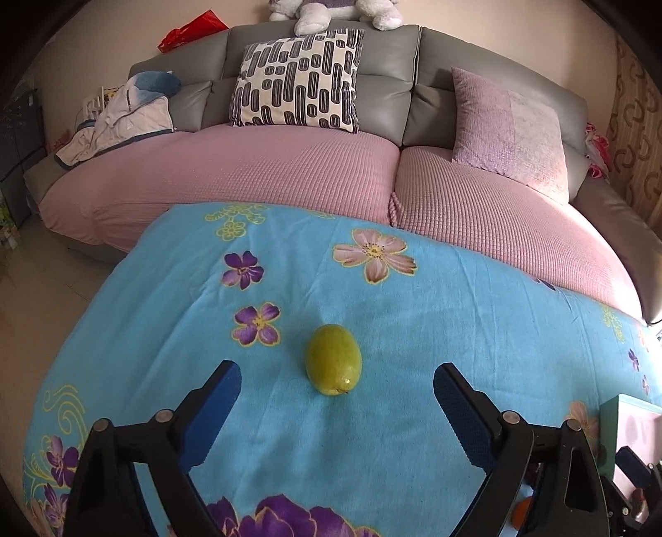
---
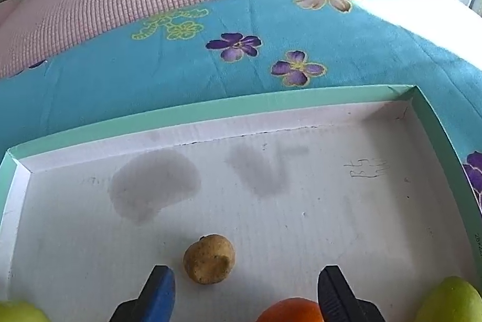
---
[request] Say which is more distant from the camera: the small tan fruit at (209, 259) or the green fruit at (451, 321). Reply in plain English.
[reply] As for the small tan fruit at (209, 259) and the green fruit at (451, 321), the farther away is the small tan fruit.
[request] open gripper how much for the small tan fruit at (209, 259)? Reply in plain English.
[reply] The small tan fruit at (209, 259) is roughly 0.027 m across.
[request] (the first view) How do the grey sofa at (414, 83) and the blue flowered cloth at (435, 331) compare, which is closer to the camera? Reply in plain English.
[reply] Between the grey sofa at (414, 83) and the blue flowered cloth at (435, 331), the one closer to the camera is the blue flowered cloth.
